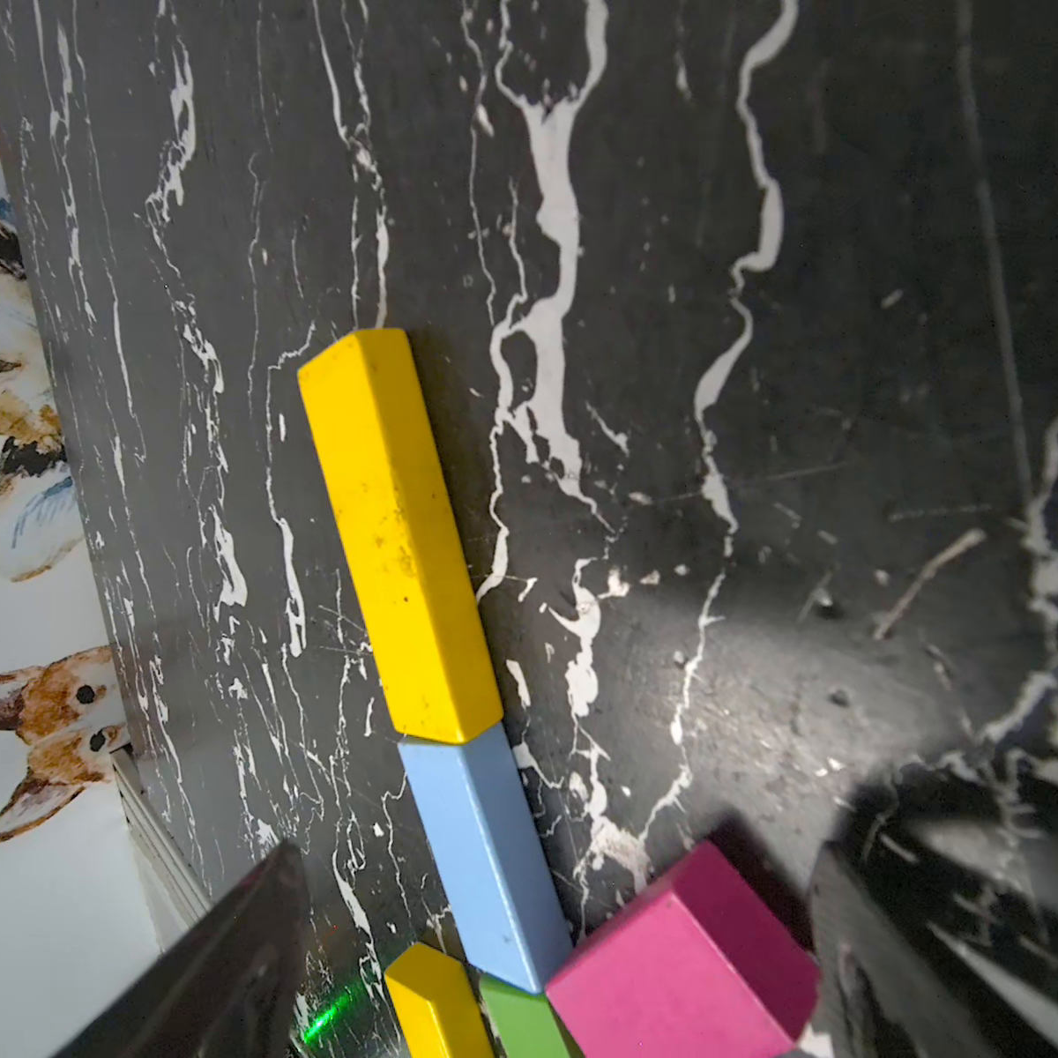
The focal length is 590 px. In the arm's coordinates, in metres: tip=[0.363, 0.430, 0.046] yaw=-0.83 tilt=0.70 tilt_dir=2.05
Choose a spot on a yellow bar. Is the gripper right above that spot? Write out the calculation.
Yellow bar: pixel (399, 540)
Where the gripper would land: (661, 774)
Gap right in the image ≈ -0.058 m
Gap up in the image ≈ 0.037 m
Image right, in the arm's axes = (cos(yaw), sin(yaw)) = (cos(-0.83), sin(-0.83)) = (0.675, -0.738)
Image up, in the arm's axes = (-sin(yaw), cos(yaw)) = (0.738, 0.675)
Move = gap right * image right + gap up * image up = -0.058 * (0.675, -0.738) + 0.037 * (0.738, 0.675) = (-0.012, 0.068) m
Target = tip + move = (0.363, 0.430) + (-0.012, 0.068) = (0.351, 0.498) m
Distance to move = sqrt((-0.012)^2 + 0.068^2) = 0.069 m
Lined up (within 0.02 m)? 0.069 >= 0.02, so no
